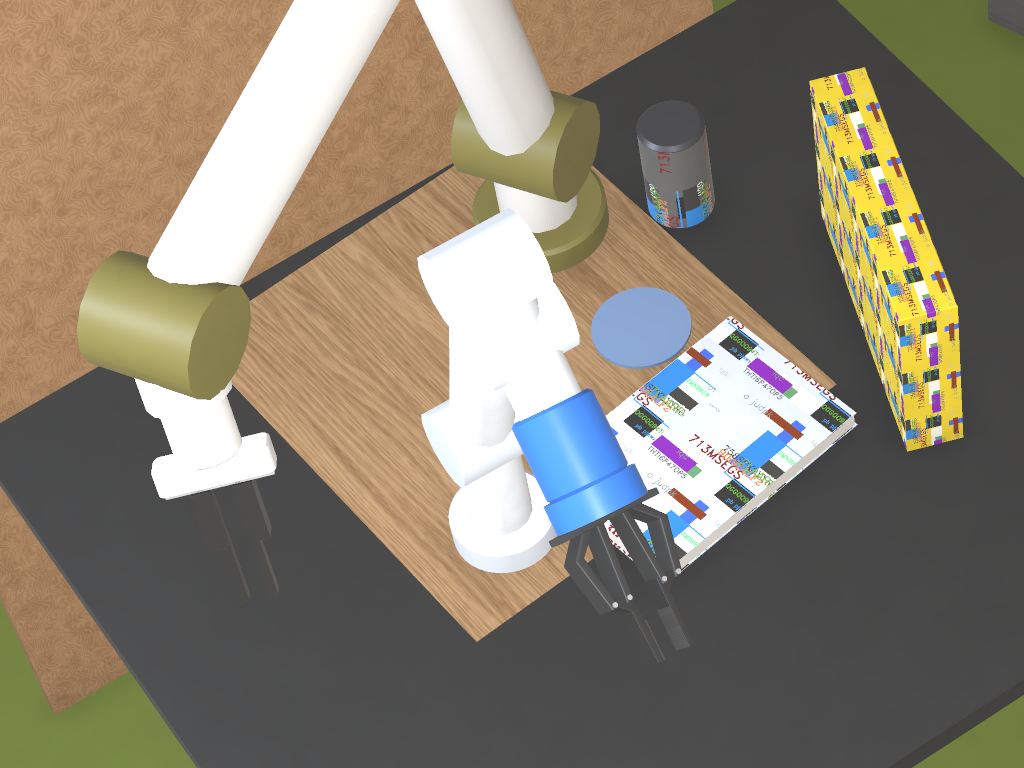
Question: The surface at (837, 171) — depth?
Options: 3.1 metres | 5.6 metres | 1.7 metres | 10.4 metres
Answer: 3.1 metres

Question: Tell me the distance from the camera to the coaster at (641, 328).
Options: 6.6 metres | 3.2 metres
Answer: 3.2 metres

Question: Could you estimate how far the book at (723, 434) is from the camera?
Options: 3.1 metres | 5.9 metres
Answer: 3.1 metres

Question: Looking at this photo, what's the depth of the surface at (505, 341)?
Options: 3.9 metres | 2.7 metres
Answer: 2.7 metres

